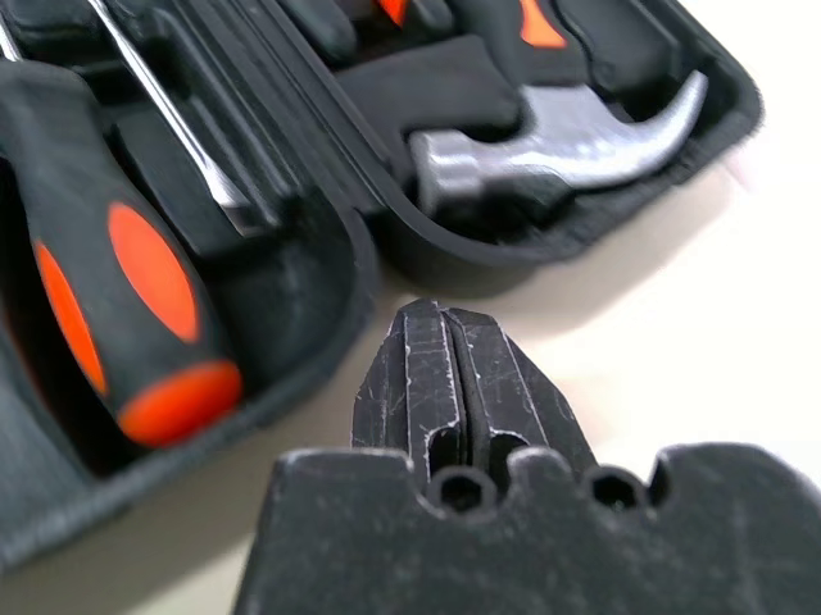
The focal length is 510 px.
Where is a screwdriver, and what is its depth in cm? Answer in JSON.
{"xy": [126, 295], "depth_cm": 9.5}
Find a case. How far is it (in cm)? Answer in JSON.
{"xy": [286, 114], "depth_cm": 12.1}
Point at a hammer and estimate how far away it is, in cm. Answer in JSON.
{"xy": [571, 144], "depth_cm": 13.7}
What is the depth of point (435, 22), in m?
0.153
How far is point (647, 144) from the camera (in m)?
0.140
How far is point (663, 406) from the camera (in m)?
0.136
